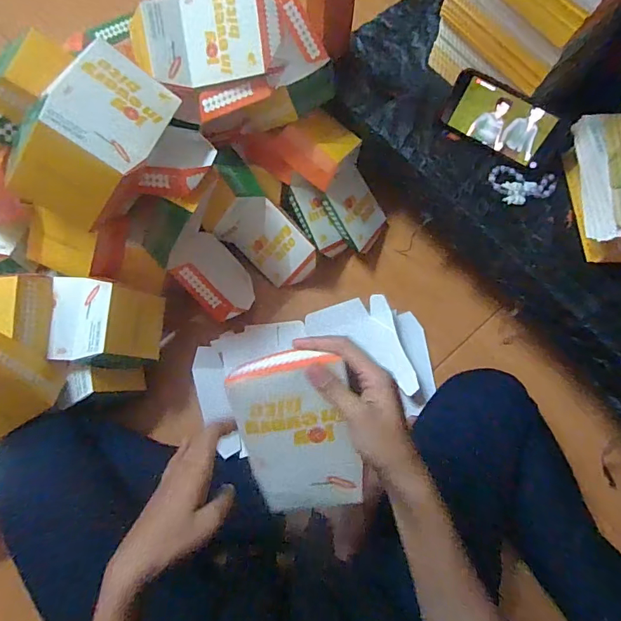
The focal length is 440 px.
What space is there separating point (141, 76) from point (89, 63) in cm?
5.6

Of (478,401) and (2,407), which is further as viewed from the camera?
(478,401)

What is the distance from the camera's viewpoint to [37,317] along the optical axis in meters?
0.548

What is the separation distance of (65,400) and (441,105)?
2.160 feet

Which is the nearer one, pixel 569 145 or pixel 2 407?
pixel 2 407

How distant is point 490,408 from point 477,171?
33.1 cm

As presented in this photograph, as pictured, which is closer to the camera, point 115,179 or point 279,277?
point 115,179

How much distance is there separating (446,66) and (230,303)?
473 mm

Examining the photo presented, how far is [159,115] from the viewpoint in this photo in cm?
51.7

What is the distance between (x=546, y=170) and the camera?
2.036ft

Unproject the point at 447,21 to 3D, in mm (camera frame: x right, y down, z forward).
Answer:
(189, -399, 611)

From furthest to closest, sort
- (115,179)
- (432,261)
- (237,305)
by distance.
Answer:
(432,261)
(237,305)
(115,179)

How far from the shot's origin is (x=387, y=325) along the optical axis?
0.679 metres

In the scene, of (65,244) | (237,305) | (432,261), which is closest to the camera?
(65,244)

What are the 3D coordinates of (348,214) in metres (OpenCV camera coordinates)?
(0.058, -0.149, 0.686)

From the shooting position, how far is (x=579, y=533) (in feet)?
1.929

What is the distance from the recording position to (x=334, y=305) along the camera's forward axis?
2.340 ft

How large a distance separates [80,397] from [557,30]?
2.350 ft

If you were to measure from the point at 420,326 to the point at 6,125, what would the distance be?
0.613 m

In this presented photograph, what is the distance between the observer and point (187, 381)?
2.184 feet

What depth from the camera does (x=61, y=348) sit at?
551 mm

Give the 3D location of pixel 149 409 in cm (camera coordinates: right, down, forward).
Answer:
(-23.3, 14.3, 64.1)

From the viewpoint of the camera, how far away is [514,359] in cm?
68.3
